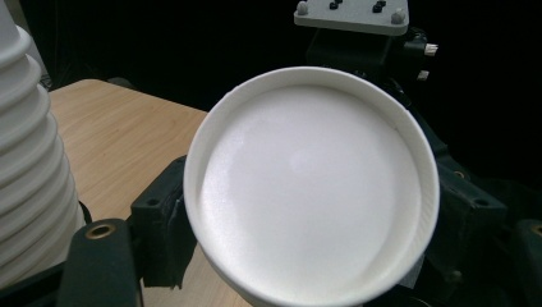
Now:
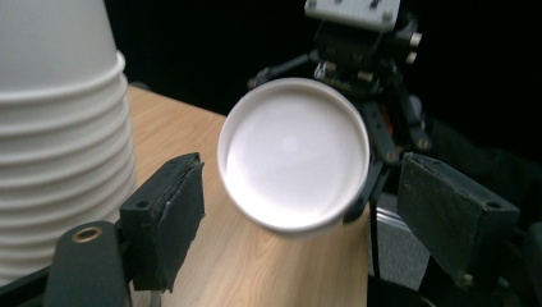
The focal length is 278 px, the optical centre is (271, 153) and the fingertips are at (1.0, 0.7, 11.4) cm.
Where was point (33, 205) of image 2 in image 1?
out of view
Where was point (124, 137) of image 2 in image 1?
[48, 137]
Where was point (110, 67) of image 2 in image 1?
[8, 46]
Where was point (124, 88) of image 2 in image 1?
[37, 75]
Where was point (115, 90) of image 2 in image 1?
[23, 76]
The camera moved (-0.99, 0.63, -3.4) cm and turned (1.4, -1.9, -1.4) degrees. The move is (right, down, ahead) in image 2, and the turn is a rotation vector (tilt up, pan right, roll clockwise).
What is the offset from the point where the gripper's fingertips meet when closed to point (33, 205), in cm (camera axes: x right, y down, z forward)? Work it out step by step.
Match in image 1: out of view, so can't triangulate
Depth by eye ~ 12.1 cm
Right of the camera = (x - centre x) * depth / focal length = (33 - 271) * 12.1 / 278 = -10.4 cm
Down from the camera = (y - centre y) * depth / focal length = (205 - 153) * 12.1 / 278 = 2.3 cm
Offset = (right, down, depth) - fingertips = (-10.4, 2.3, 12.1) - (1.0, 0.7, 11.4) = (-11.4, 1.6, 0.7) cm
Would closing now pinch that exact spot? no
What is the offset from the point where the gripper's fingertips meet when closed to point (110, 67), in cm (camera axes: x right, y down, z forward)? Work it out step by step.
Match in image 1: (8, 46)
Lens distortion: small
Without the rotation = (8, 46) rotated by (-1.4, 1.9, 1.4) degrees = (30, 51)
Parallax in x = 30 - 110 = -80 px
Pixels from centre = 30 - 271 = -241 px
Depth = (focal length * move right - pixels from centre * move ahead) / parallax = (278 * (-0.99) - (-241) * (-3.4)) / (-80) = (-275.22 - 819.4) / (-80) = -1094.62 / (-80) = 13.7 cm
Right of the camera = (x - centre x) * depth / focal length = (110 - 271) * 13.7 / 278 = -7.9 cm
Down from the camera = (y - centre y) * depth / focal length = (67 - 153) * 13.7 / 278 = -4.2 cm
Offset = (right, down, depth) - fingertips = (-7.9, -4.2, 13.7) - (1.0, 0.7, 11.4) = (-8.9, -4.9, 2.3) cm
Would closing now pinch that exact spot? no
